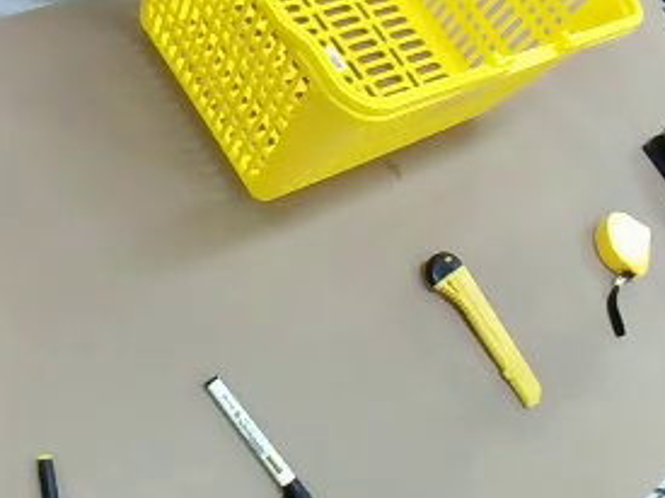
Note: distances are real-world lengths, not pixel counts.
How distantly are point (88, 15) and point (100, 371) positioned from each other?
0.296 m

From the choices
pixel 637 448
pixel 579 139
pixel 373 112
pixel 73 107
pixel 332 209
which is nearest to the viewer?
pixel 373 112

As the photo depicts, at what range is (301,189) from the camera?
0.663 m

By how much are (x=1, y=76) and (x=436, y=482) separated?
0.442 meters

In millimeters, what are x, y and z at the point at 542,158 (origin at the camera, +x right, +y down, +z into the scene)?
(206, -89, 836)

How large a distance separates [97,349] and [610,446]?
44.6cm

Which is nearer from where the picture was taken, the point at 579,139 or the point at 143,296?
the point at 143,296

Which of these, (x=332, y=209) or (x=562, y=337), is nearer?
(x=332, y=209)

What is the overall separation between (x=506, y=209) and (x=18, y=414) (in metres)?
0.464

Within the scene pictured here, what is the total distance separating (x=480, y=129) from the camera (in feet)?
2.665

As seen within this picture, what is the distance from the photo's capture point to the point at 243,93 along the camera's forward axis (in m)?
0.588

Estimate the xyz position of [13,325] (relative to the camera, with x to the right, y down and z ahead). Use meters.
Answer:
(-0.205, 0.048, 0.538)

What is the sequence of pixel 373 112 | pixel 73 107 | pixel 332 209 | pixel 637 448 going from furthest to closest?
pixel 637 448 → pixel 332 209 → pixel 73 107 → pixel 373 112

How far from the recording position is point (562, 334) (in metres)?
0.751

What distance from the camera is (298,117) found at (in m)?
0.544

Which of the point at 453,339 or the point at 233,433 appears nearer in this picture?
the point at 233,433

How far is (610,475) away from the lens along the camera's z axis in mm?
714

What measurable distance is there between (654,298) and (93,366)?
0.554 m

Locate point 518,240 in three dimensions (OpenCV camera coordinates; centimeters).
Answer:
(16.7, -0.9, 77.4)

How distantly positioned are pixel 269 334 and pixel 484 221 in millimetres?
244

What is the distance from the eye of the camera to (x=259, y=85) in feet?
1.855

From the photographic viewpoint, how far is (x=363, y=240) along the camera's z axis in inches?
27.32

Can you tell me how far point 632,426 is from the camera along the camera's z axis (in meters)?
0.750
